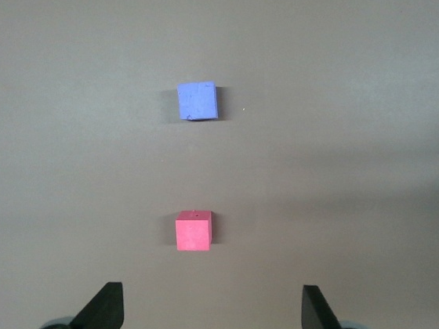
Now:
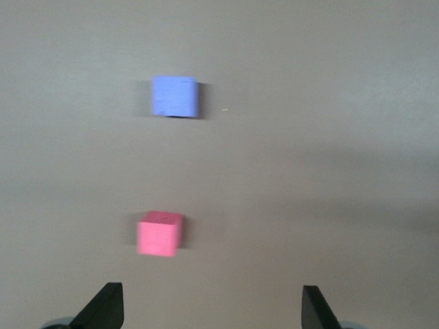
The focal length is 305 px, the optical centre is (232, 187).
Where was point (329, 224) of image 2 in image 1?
[352, 206]
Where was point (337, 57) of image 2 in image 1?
[343, 50]
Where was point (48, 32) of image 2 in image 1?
[78, 56]
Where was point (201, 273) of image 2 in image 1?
[235, 266]
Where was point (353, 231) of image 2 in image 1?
[376, 211]
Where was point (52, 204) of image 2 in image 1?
[92, 213]
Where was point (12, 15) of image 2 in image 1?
[46, 45]
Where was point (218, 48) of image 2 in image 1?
[233, 54]
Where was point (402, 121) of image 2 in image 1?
[411, 102]
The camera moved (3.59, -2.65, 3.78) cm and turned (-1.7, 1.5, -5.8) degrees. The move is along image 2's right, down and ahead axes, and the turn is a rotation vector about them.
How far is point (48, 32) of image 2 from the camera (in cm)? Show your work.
Match in image 1: (78, 56)
Lens distortion: small
With the camera's turn undone = (78, 56) rotated by (1.7, -1.5, 5.8) degrees = (81, 28)
Parallax in x = 81 - 48 = 33 px
Pixels from centre = 81 - 232 = -151 px
Depth = (focal length * move right - pixels from centre * move ahead) / parallax = (305 * 3.59 - (-151) * 3.78) / 33 = (1094.95 - (-570.78)) / 33 = 1665.73 / 33 = 50.5 cm
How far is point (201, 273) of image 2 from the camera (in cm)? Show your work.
Match in image 1: (235, 266)
Lens distortion: small
With the camera's turn undone = (235, 266) rotated by (1.7, -1.5, 5.8) degrees = (220, 256)
Parallax in x = 220 - 201 = 19 px
Pixels from centre = 220 - 232 = -12 px
Depth = (focal length * move right - pixels from centre * move ahead) / parallax = (305 * 3.59 - (-12) * 3.78) / 19 = (1094.95 - (-45.36)) / 19 = 1140.31 / 19 = 60.0 cm
